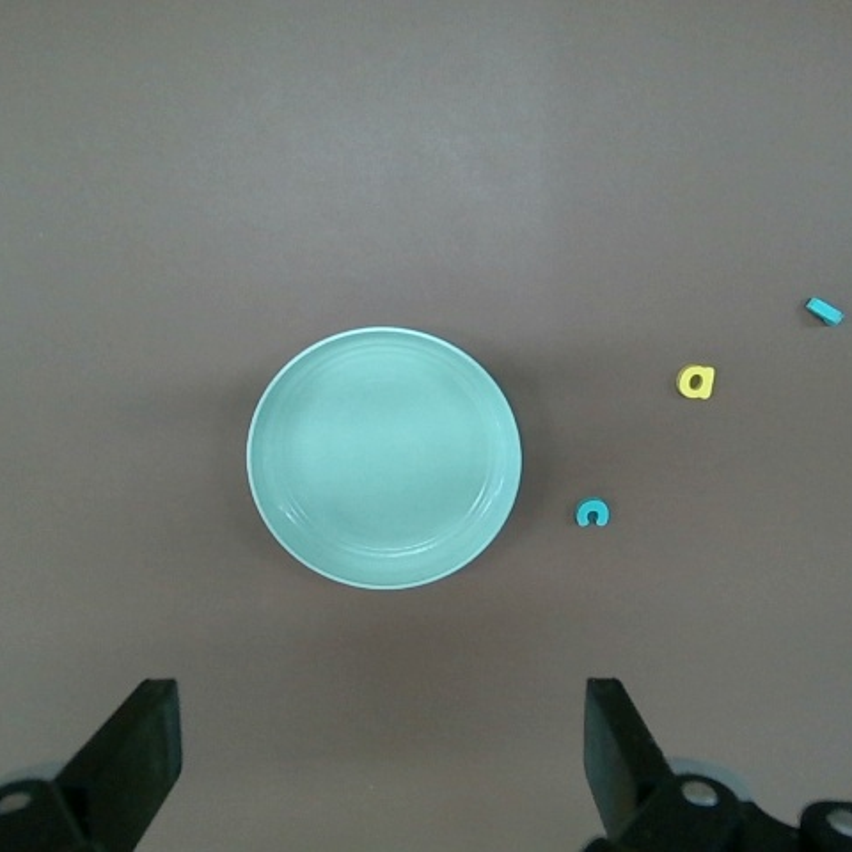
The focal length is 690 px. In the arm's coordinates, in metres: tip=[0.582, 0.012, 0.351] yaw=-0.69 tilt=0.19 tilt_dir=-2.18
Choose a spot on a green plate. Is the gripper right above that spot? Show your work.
Green plate: pixel (384, 442)
Where the gripper would land: (405, 385)
Error right in the picture ≈ -0.017 m
Error up in the picture ≈ -0.044 m
Picture right, in the arm's axes = (cos(yaw), sin(yaw)) = (cos(-0.69), sin(-0.69)) = (0.771, -0.637)
Picture up, in the arm's axes = (-sin(yaw), cos(yaw)) = (0.637, 0.771)
Move = error right × picture right + error up × picture up = -0.017 × (0.771, -0.637) + (-0.044) × (0.637, 0.771) = (-0.041, -0.023) m
New position = tip + move = (0.582, 0.012) + (-0.041, -0.023) = (0.541, -0.011) m
Distance to move = √((-0.041)² + (-0.023)²) = 0.047 m
Lined up (within 0.02 m)? 0.047 ≥ 0.02, so no
